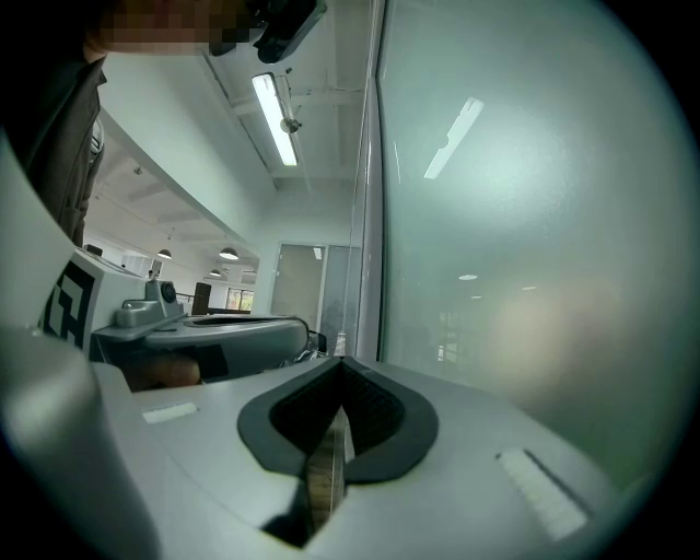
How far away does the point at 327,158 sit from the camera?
8.683 feet

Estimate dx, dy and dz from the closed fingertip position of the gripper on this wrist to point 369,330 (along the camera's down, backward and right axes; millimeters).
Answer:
(37, -168, 49)

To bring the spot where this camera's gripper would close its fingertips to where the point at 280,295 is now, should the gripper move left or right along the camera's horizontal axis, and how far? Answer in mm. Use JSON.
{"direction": "left", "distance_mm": 1261}

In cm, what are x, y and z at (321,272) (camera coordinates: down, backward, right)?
(-10.3, -315.5, -44.9)

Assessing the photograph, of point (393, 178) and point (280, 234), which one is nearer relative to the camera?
point (393, 178)

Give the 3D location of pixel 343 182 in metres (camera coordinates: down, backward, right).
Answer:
(-2.096, -3.318, -0.009)

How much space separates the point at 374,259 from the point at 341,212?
10.725 ft

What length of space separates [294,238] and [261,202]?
45.11 inches

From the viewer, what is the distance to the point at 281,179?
3.27m

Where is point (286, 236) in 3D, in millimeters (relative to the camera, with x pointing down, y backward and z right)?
(-865, -3301, -1216)

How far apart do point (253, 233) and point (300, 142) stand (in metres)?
2.00

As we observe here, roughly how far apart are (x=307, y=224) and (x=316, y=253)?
0.66 metres

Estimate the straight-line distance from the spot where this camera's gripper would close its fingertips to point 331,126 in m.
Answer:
3.05

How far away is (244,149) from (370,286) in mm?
3465

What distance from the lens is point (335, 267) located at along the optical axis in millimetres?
3121

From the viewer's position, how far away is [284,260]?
3.25 meters

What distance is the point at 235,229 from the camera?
268.6 centimetres

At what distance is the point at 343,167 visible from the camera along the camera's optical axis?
285.8 cm

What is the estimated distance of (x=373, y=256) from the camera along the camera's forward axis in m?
0.30

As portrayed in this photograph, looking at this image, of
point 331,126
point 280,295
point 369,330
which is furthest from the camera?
point 280,295

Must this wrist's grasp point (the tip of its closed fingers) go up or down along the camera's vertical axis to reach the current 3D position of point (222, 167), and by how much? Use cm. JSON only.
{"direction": "up", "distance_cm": 180.3}

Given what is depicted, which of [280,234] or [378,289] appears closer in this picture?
[378,289]

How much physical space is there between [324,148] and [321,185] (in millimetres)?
966

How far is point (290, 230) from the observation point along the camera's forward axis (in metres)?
3.32

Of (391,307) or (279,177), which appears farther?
(279,177)

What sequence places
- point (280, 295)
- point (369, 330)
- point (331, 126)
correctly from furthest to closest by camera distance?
point (280, 295) > point (331, 126) > point (369, 330)

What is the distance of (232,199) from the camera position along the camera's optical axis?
7.957 ft
